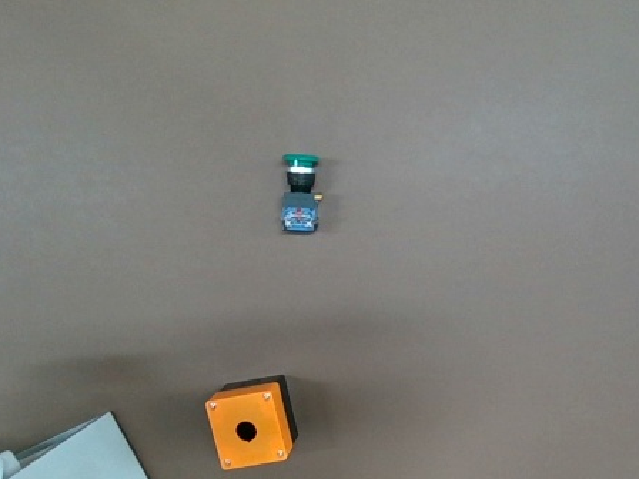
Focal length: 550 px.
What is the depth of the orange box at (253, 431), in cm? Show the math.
True size ~ 8.9 cm
Opposite edges: (243, 382), (260, 463)
Size in the image = sqrt((260 - 243)**2 + (463 - 382)**2) = 83 px
Depth = focal length * true size / size in the image = 550 * 8.9 / 83 = 59.0 cm
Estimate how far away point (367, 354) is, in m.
0.62
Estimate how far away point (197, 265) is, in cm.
60.9
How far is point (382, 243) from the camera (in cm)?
59.9
